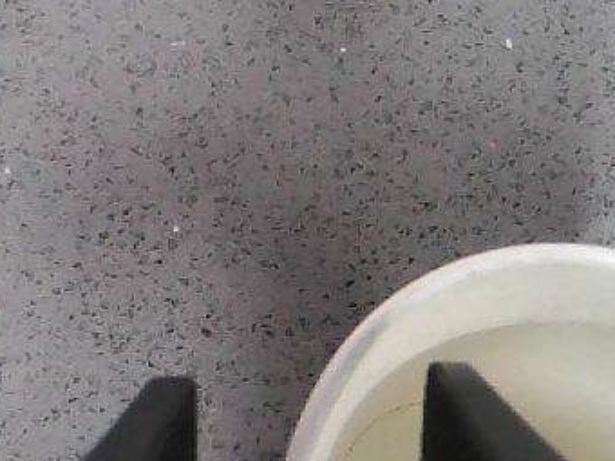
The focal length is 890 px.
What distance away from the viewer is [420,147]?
0.27 meters

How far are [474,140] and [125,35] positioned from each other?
113mm

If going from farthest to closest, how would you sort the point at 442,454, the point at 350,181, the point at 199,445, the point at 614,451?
the point at 350,181
the point at 199,445
the point at 614,451
the point at 442,454

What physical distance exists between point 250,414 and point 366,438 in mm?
32

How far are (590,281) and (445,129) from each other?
0.12 meters

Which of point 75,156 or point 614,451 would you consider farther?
point 75,156

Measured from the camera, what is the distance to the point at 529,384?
18.2 centimetres

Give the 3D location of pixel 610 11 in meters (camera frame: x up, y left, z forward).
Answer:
(0.071, -0.098, 0.287)

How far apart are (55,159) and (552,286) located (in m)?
0.16

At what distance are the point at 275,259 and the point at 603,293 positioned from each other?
11.8cm

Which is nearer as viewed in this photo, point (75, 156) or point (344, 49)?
point (75, 156)

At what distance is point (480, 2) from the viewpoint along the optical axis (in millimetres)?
287

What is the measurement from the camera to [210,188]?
258 millimetres

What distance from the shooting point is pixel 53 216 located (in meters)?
0.26

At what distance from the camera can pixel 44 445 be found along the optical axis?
242 mm

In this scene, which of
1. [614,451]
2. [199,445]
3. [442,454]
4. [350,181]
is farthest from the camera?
[350,181]

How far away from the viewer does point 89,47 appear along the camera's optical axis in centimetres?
27.3

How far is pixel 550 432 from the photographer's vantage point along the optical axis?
186mm

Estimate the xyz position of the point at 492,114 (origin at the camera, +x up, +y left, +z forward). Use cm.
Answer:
(3.6, -5.7, 27.4)

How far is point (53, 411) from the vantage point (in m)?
0.24

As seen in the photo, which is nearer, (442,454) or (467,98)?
(442,454)

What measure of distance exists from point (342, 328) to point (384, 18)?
10.2 cm

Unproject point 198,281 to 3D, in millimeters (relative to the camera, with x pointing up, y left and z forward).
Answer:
(-15, 31, 256)
